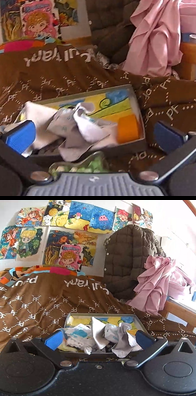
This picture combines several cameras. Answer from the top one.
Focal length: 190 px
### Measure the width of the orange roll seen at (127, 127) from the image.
1.8 inches.

